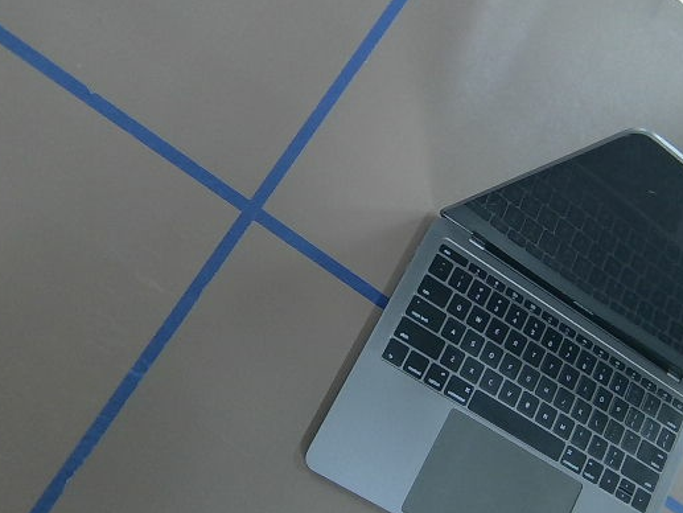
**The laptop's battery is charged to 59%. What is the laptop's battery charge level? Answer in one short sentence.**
The laptop's battery is at 59%.

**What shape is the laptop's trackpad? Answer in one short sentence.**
The trackpad is a rectangle.

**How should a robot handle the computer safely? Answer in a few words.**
Close it gently, then support its base.

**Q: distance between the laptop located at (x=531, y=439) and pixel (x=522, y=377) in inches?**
2.0 inches

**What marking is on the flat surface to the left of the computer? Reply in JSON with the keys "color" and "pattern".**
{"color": "blue", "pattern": "crossing lines"}

